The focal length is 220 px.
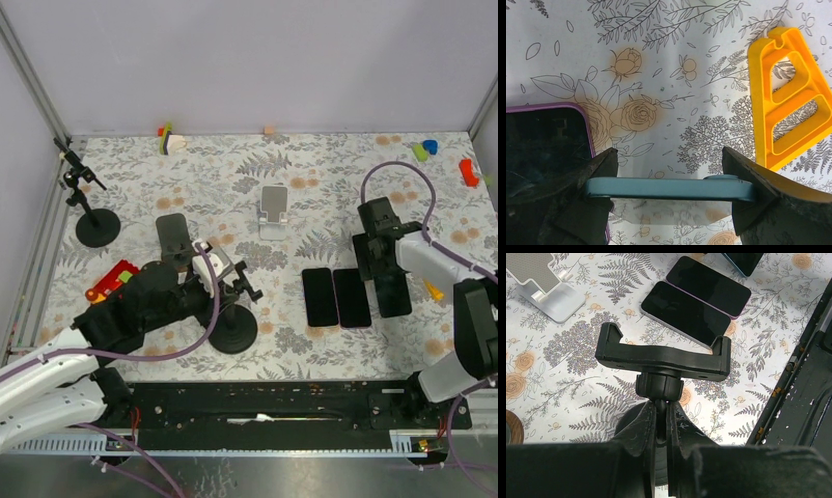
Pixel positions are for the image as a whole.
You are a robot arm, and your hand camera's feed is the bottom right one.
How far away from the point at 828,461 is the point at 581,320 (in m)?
0.43

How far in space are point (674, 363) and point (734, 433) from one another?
244 mm

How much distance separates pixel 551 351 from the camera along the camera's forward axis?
345mm

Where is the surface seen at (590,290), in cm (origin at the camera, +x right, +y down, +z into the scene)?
(-13.8, -15.0, 38.5)

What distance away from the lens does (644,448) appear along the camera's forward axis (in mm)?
69

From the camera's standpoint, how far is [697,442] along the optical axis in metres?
0.08

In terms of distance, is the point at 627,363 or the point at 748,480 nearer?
the point at 748,480

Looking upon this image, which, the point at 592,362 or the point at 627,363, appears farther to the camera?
the point at 592,362

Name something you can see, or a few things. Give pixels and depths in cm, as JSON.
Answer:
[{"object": "upright black clamp stand", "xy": [664, 357], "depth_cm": 11.2}]

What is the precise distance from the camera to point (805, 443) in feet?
1.04

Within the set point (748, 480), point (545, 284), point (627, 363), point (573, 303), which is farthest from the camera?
point (573, 303)

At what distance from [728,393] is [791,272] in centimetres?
28.0

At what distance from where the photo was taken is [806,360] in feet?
1.19

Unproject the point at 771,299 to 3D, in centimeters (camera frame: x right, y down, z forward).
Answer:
(18.7, -13.8, 39.8)

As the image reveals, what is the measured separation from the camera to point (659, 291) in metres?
0.38

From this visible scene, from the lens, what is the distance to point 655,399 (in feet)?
0.41

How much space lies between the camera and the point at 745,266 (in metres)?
0.40

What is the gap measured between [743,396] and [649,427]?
0.27 m
